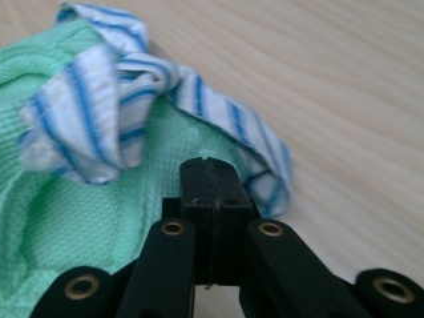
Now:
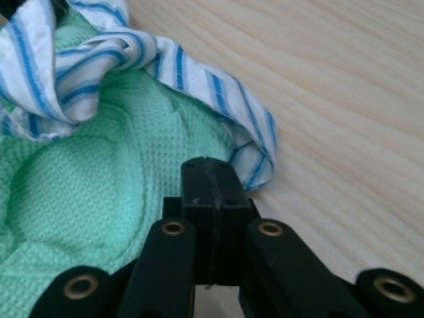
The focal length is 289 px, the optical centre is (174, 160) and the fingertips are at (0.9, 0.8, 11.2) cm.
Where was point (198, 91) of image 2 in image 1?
[218, 118]
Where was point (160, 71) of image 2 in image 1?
[178, 97]
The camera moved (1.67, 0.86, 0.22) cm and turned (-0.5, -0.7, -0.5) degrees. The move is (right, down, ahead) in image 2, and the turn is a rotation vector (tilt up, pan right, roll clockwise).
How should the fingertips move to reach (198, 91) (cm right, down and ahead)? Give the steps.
In image 1: (218, 118)
Lens distortion: small
Corrected for the turn = (218, 118) rotated by (0.5, 0.7, 0.5) degrees = (222, 116)
Disparity in y = 116 − 91 = 25 px
Pixels from centre = 116 − 160 = -44 px
Depth = (focal length × move down − pixels from centre × move ahead) / disparity = (289 × 0.86 − (-44) × 0.22) / 25 = (248.54 − (-9.68)) / 25 = 258.22 / 25 = 10.3 cm
Right of the camera = (x − centre x) × depth / focal length = (198 − 174) × 10.3 / 289 = 0.9 cm
Down from the camera = (y − centre y) × depth / focal length = (91 − 160) × 10.3 / 289 = -2.5 cm
Offset = (right, down, depth) − fingertips = (0.9, -2.5, 10.3) − (0.9, 0.8, 11.2) = (0.0, -3.3, -0.9) cm
Between the fingers? no
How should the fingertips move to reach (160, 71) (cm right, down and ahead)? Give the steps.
In image 1: (178, 97)
Lens distortion: small
Corrected for the turn = (178, 97) rotated by (0.5, 0.7, 0.5) degrees = (182, 94)
Disparity in y = 94 − 71 = 23 px
Pixels from centre = 94 − 160 = -66 px
Depth = (focal length × move down − pixels from centre × move ahead) / disparity = (289 × 0.86 − (-66) × 0.22) / 23 = (248.54 − (-14.52)) / 23 = 263.06 / 23 = 11.4 cm
Right of the camera = (x − centre x) × depth / focal length = (160 − 174) × 11.4 / 289 = -0.6 cm
Down from the camera = (y − centre y) × depth / focal length = (71 − 160) × 11.4 / 289 = -3.5 cm
Offset = (right, down, depth) − fingertips = (-0.6, -3.5, 11.4) − (0.9, 0.8, 11.2) = (-1.5, -4.3, 0.2) cm
Between the fingers? no
